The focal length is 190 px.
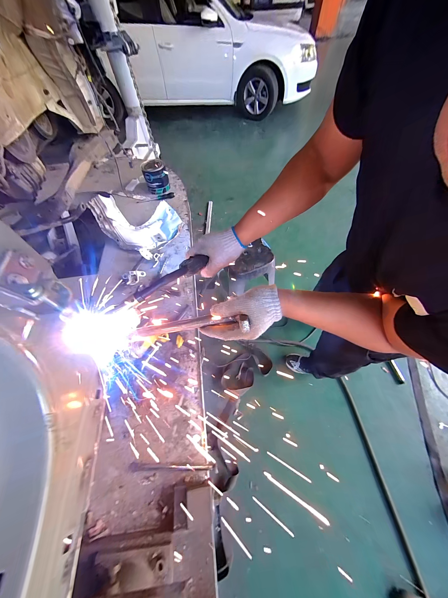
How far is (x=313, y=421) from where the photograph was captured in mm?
1098

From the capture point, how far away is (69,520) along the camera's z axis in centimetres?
27.6

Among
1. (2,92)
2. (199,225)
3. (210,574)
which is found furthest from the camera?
(199,225)

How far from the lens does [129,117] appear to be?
170.5cm

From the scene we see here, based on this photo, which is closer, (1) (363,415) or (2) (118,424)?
(2) (118,424)

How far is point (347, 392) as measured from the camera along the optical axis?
1183 millimetres

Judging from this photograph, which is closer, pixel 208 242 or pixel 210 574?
pixel 208 242

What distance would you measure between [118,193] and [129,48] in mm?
1000

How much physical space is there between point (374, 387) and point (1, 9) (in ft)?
6.93

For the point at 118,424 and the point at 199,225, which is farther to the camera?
the point at 199,225

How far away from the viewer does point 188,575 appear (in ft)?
1.58

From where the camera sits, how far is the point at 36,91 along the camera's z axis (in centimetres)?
64.7

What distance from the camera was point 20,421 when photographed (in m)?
0.26

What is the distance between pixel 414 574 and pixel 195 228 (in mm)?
2403

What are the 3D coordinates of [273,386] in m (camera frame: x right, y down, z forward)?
(0.309, 0.541, 1.187)

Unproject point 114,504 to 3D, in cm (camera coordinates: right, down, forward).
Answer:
(-32.1, 60.2, 56.0)

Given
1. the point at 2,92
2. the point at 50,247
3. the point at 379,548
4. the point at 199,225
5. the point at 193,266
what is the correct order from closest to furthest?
the point at 193,266
the point at 2,92
the point at 379,548
the point at 50,247
the point at 199,225

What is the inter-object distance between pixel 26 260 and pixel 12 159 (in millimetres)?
784

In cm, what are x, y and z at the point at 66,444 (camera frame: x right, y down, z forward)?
(-22.1, 20.3, 26.7)

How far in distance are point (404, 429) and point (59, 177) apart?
120.39 inches

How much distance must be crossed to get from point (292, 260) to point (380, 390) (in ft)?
3.50

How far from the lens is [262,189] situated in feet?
7.90

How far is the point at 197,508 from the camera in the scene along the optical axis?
499mm
